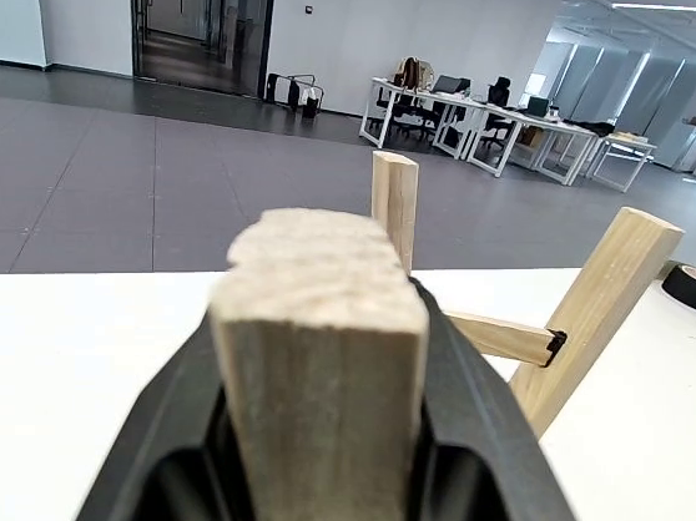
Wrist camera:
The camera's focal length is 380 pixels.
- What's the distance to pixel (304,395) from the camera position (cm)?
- The camera is separated from pixel (304,395) by 5.5 cm.
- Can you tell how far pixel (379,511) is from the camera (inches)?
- In camera coordinates, pixel (379,511) has a depth of 2.5 in.
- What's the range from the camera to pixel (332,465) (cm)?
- The estimated depth of pixel (332,465) from the camera is 6.0 cm.
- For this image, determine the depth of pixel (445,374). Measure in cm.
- In this image, the depth of pixel (445,374) is roughly 6.1 cm.
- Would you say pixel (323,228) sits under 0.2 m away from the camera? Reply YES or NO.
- YES
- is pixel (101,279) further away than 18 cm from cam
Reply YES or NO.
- YES
